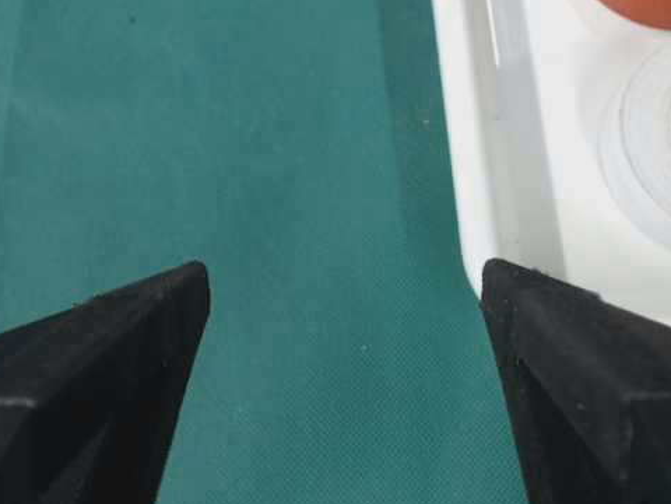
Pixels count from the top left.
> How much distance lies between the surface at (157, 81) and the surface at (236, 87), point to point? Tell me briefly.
Roughly 0.027 m in a straight line.
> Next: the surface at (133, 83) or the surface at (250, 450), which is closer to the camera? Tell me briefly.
The surface at (250, 450).
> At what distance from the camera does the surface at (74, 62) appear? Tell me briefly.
I'd say 0.315 m.
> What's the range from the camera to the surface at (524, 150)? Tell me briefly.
Maybe 0.306 m.
